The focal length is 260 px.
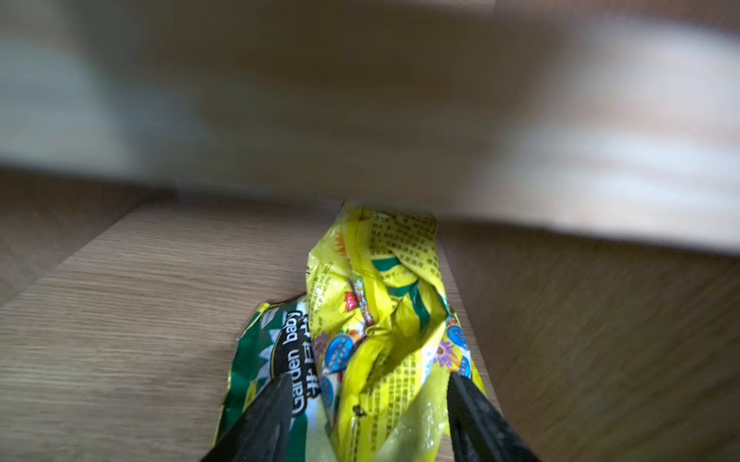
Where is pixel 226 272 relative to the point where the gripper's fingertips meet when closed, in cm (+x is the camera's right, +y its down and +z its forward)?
(-10.7, -2.6, 10.0)

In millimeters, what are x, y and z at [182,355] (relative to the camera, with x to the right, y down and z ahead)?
(-103, 62, 145)

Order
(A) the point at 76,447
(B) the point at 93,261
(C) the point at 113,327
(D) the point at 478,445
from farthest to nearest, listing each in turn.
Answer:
(B) the point at 93,261
(C) the point at 113,327
(A) the point at 76,447
(D) the point at 478,445

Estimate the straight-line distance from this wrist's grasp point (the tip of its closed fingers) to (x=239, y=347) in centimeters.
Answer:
9.1

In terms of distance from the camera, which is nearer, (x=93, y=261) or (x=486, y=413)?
(x=486, y=413)

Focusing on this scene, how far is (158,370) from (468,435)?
0.154 meters

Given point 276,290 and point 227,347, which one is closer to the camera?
point 227,347

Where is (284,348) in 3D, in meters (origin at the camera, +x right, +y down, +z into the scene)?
(-0.040, 0.050, 0.125)

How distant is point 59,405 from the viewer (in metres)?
0.121

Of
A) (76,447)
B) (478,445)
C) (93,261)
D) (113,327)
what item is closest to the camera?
(478,445)

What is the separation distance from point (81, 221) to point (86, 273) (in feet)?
0.169

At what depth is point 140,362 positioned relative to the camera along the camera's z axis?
140 millimetres

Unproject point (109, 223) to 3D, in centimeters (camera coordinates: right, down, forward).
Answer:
(-22.2, -1.2, 22.3)

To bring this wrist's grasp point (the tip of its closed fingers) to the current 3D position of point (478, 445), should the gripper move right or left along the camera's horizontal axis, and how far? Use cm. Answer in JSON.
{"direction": "right", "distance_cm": 2.8}

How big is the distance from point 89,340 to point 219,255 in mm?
84

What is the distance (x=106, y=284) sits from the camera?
0.174 metres

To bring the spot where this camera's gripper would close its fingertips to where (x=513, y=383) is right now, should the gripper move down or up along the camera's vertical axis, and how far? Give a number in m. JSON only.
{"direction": "down", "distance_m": 0.030}

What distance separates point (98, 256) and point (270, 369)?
6.91 inches

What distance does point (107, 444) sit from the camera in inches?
4.43

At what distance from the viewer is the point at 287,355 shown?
0.397 ft

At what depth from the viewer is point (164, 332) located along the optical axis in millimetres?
154

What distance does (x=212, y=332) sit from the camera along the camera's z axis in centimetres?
15.8

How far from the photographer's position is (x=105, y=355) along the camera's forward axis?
0.460 ft

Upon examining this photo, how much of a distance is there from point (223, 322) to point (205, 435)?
2.33 inches

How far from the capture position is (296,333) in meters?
0.129

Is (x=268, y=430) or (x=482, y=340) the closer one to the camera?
(x=268, y=430)

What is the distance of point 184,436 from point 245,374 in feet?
0.107
